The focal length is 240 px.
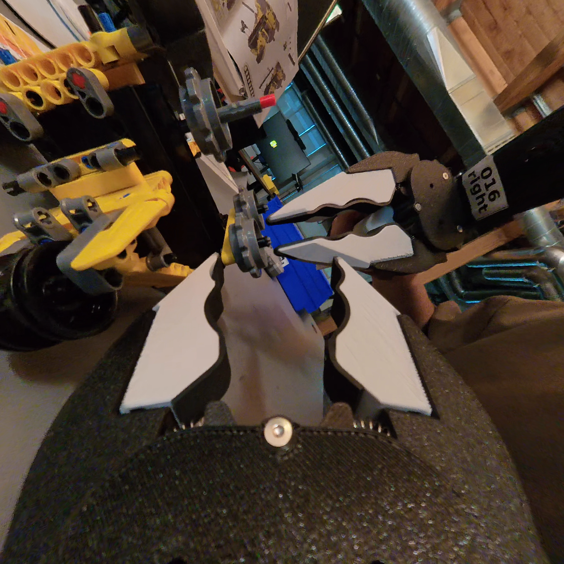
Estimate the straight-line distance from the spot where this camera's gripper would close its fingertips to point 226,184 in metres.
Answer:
0.557

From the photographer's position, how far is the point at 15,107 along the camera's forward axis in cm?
9.4

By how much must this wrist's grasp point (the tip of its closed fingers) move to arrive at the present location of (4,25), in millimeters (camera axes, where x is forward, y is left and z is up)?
(25, 208, 178)

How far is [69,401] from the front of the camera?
2.65 inches

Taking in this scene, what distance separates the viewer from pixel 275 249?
0.512 feet

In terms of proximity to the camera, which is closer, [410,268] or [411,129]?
[410,268]

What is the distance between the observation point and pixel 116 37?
0.095 meters

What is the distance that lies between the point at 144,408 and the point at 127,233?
0.051 metres

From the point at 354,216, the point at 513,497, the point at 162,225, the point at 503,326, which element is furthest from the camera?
the point at 503,326

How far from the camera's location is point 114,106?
0.331 feet

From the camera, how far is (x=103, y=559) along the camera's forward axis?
0.037 metres

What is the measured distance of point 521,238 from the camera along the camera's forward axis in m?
2.731

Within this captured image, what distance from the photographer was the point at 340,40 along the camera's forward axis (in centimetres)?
424.6

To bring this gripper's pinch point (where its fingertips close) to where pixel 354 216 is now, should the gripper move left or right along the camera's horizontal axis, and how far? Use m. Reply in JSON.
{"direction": "right", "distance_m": 0.065}

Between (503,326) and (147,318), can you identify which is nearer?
(147,318)

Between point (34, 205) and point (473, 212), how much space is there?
28.9 centimetres

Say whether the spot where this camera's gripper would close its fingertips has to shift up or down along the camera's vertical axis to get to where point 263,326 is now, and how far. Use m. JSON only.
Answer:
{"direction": "down", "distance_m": 0.077}

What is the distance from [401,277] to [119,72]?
308 mm

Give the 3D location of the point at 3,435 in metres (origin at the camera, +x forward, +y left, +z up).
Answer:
(0.076, 0.090, -0.049)

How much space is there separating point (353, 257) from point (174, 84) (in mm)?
134

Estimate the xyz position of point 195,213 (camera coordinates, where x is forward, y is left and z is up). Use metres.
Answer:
(0.141, 0.051, 0.040)

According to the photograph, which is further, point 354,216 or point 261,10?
point 261,10

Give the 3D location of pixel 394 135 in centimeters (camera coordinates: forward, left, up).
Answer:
(428.3, -204.4, 265.6)

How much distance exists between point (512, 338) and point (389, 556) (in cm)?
30.1

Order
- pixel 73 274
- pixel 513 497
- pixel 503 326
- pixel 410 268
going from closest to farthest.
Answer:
pixel 513 497 < pixel 73 274 < pixel 410 268 < pixel 503 326

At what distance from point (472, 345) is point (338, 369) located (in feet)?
0.910

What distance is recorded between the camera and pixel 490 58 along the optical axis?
254.5 centimetres
